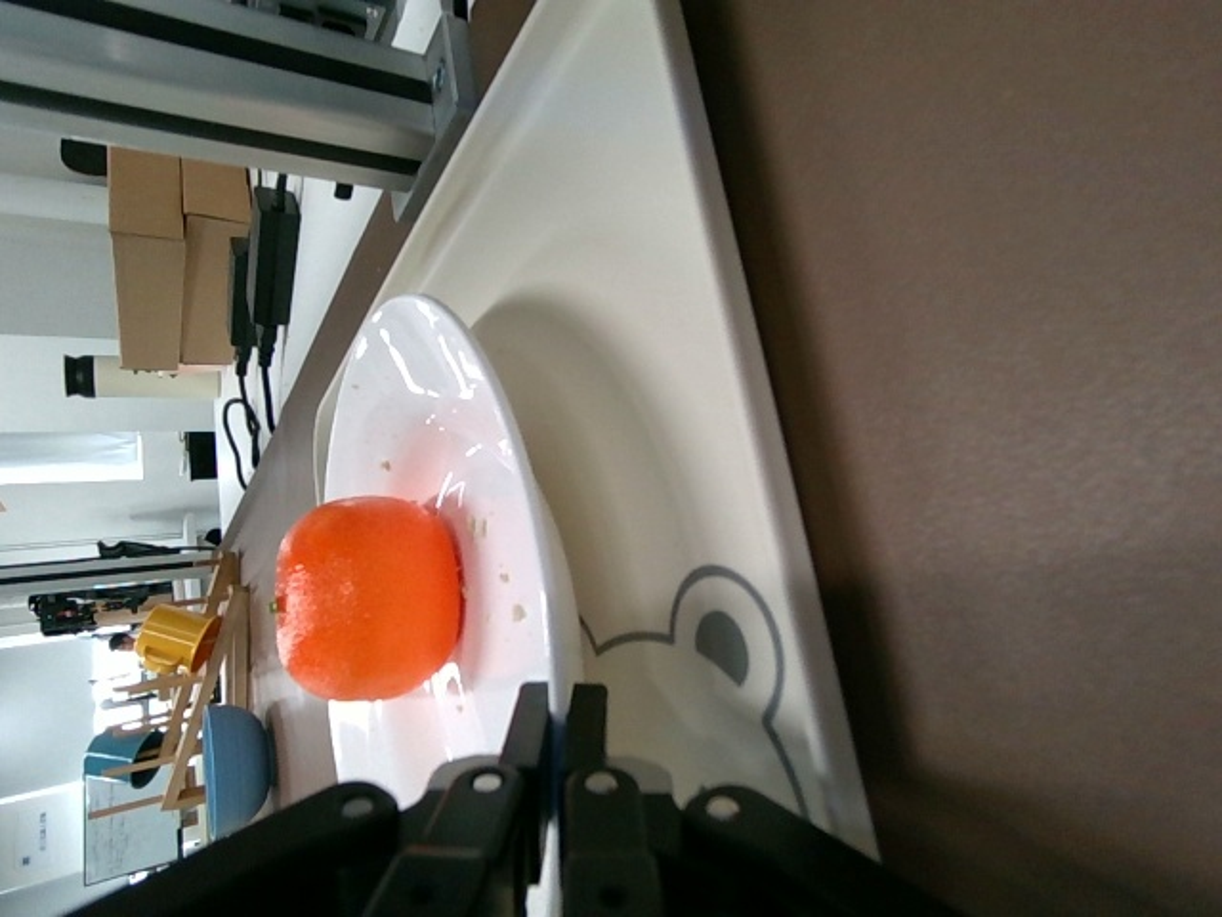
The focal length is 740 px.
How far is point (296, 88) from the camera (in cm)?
25.1
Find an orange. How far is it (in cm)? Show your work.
Location: (369, 595)
Edge pixels: (368, 497), (368, 700)
Apparent span = 700 − 497 = 203 px
True span ≈ 6.6 cm
Depth = focal length × true span / apparent span = 740 × 6.6 / 203 = 24.1 cm
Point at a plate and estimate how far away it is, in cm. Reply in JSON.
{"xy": [409, 409], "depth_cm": 25.1}
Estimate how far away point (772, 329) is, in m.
0.143
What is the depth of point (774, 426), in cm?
13.4
